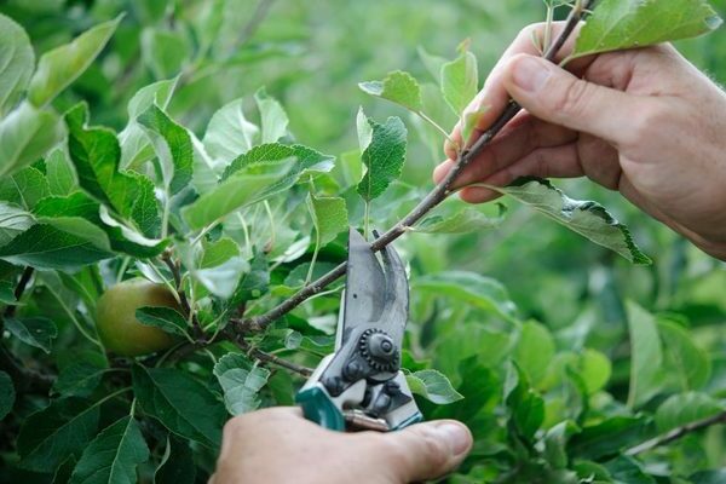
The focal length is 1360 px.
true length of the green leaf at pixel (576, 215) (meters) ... 0.085
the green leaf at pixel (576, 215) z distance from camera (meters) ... 0.651
